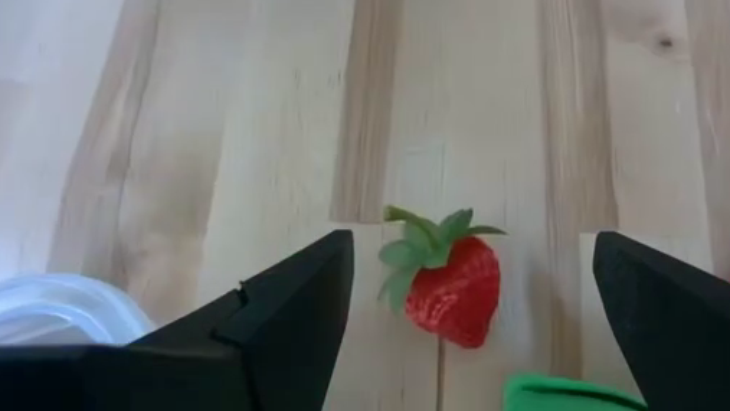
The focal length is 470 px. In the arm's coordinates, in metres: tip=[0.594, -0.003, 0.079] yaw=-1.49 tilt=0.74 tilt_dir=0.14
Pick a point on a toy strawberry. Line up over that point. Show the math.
Toy strawberry: pixel (454, 290)
Going straight down, the gripper lands at: (474, 271)
Error right in the image ≈ -0.006 m
Error up in the image ≈ -0.005 m
Image right, in the arm's axes = (cos(yaw), sin(yaw)) = (cos(-1.49), sin(-1.49)) = (0.081, -0.997)
Image up, in the arm's axes = (-sin(yaw), cos(yaw)) = (0.997, 0.081)
Move = error right × image right + error up × image up = -0.006 × (0.081, -0.997) + (-0.005) × (0.997, 0.081) = (-0.005, 0.006) m
Target = tip + move = (0.594, -0.003) + (-0.005, 0.006) = (0.589, 0.003) m
Distance to move = √((-0.005)² + 0.006²) = 0.008 m
Lined up already (within 0.02 m)? 0.008 < 0.02, so yes
